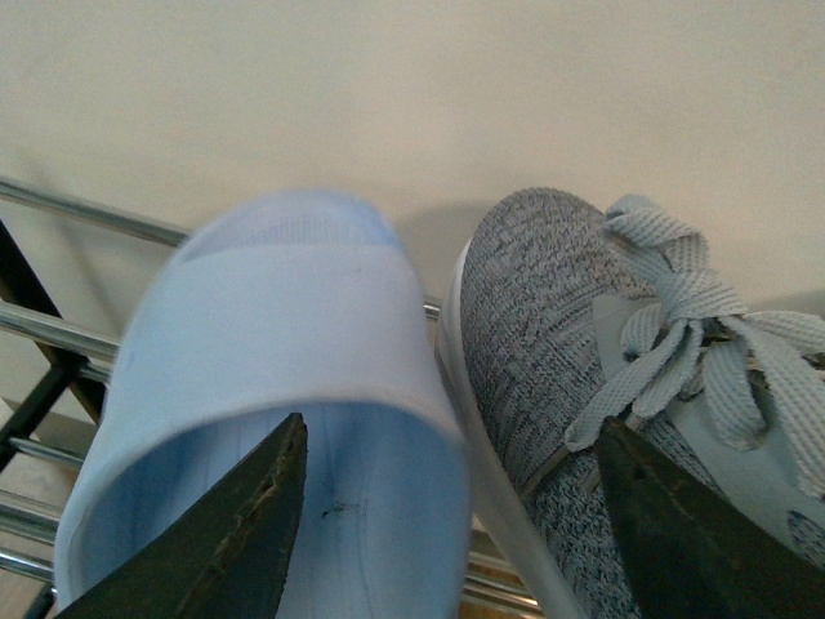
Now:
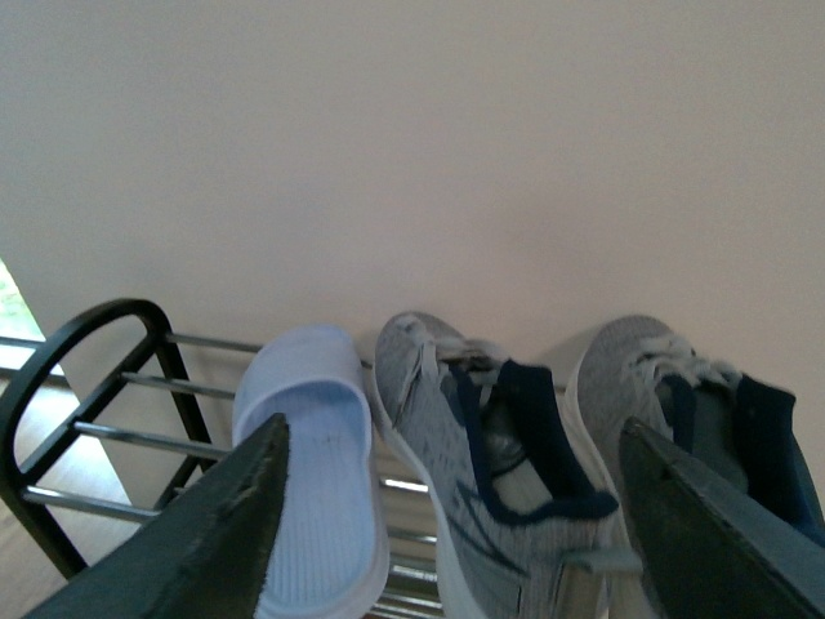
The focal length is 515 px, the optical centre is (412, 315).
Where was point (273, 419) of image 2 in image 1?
on the gripper
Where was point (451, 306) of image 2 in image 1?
hidden
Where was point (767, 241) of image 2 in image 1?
out of view
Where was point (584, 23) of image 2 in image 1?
out of view
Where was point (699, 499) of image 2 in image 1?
on the gripper
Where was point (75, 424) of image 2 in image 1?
out of view
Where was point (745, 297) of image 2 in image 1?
out of view
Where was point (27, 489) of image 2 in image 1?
out of view
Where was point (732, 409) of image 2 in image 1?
out of view
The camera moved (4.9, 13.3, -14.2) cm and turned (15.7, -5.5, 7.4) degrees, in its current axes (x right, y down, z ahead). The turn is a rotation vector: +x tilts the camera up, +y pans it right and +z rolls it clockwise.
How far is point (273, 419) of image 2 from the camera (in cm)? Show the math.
In image 1: it moves with the camera, so can't triangulate
Estimated depth ≈ 9.2 cm
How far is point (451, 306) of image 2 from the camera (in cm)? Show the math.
In image 1: hidden, so can't triangulate
Estimated depth ≈ 46.8 cm
